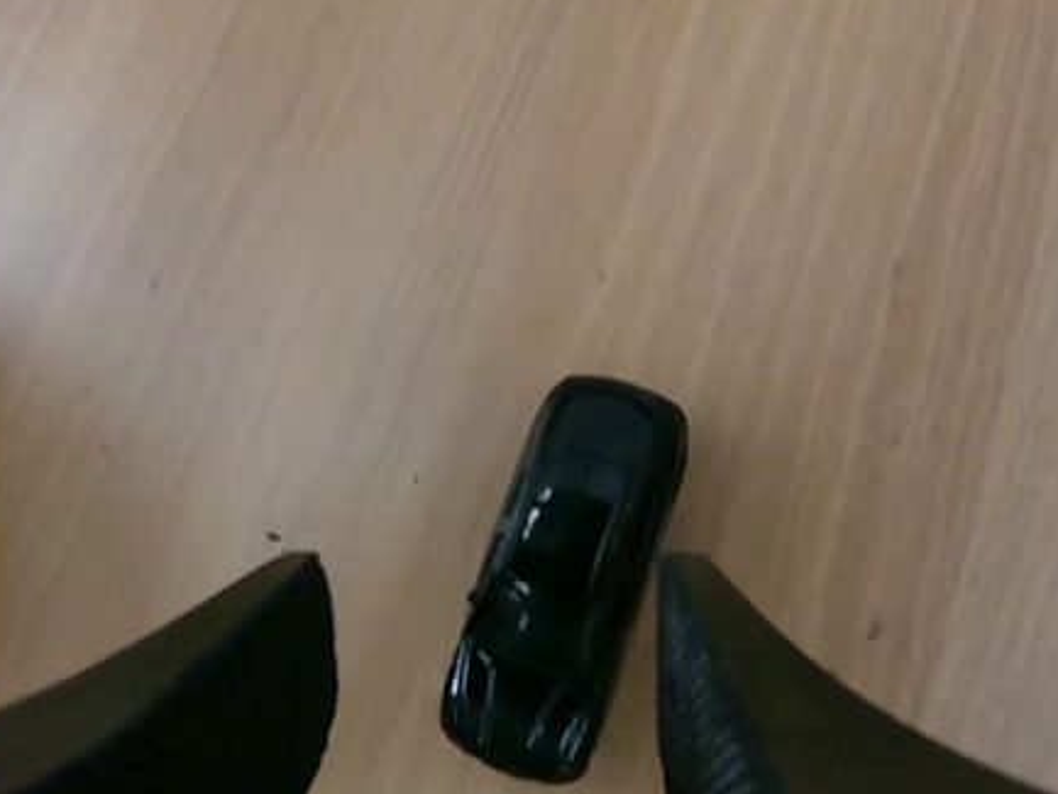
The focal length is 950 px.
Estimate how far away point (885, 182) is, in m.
0.186
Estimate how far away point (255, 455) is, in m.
0.189
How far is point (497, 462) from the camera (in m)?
0.182
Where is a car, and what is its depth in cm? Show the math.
Position in the image: (572, 560)
Opposite edges: (499, 771), (626, 383)
Size in pixels = √((626 − 499)² + (771 − 383)²) = 408 px
True size ≈ 6.7 cm
Depth = focal length × true size / size in pixels = 950 × 6.7 / 408 = 15.6 cm
